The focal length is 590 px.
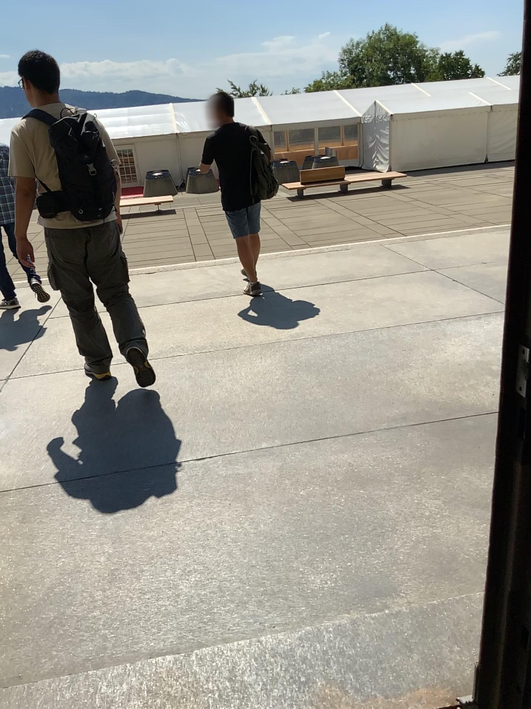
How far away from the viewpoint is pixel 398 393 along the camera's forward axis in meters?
3.11

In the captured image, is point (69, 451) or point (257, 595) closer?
point (257, 595)

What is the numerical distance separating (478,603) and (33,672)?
1.28m

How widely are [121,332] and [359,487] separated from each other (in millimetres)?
1720

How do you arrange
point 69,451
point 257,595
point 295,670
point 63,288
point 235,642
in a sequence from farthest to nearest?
point 63,288
point 69,451
point 257,595
point 235,642
point 295,670

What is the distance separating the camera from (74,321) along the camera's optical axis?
11.4 feet

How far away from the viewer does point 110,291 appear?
11.1 feet

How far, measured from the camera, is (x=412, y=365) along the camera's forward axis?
3443mm

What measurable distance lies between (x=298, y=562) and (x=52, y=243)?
2.21 metres

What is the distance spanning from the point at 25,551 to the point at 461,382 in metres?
2.25

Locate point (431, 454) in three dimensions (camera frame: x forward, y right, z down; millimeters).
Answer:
(2518, 717, 461)

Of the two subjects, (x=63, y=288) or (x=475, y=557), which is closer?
(x=475, y=557)

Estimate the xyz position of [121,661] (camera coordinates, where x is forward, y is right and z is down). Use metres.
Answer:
(1.65, -0.40, 0.89)

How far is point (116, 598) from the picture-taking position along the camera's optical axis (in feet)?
6.21

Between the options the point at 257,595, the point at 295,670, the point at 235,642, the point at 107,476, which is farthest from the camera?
the point at 107,476

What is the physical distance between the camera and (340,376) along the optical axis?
11.2 feet

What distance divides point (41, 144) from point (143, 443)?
162cm

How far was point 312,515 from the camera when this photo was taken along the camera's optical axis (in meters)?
2.21

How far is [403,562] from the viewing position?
1.92 metres

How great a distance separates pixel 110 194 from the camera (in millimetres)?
3068

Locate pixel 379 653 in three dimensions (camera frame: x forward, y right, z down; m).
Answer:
(1.60, 0.31, 0.84)

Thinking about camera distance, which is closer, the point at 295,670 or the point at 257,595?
the point at 295,670

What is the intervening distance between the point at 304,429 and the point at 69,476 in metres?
1.10
